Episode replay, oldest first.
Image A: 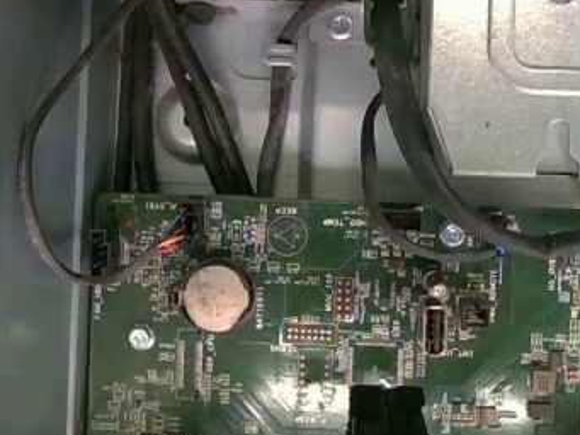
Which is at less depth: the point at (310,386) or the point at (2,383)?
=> the point at (2,383)
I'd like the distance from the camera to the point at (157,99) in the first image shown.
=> 22.6 centimeters
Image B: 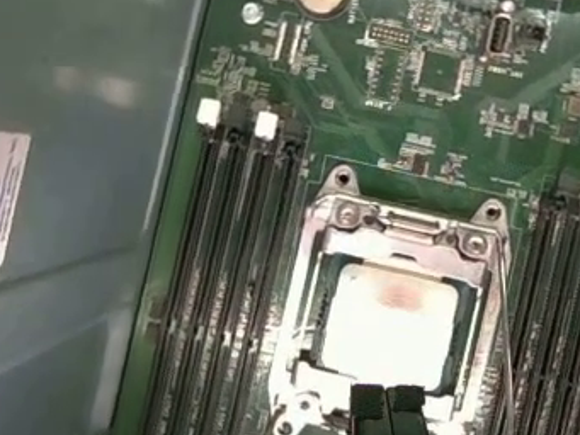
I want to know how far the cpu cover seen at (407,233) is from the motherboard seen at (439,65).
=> 6.2 centimeters
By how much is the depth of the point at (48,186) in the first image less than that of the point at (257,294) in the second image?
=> 5.9 centimeters
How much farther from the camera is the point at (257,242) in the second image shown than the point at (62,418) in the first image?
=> 4.1 centimeters
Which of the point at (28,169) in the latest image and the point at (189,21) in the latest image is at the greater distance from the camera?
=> the point at (189,21) in the latest image
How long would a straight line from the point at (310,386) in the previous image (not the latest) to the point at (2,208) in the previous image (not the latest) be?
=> 10.2 centimeters
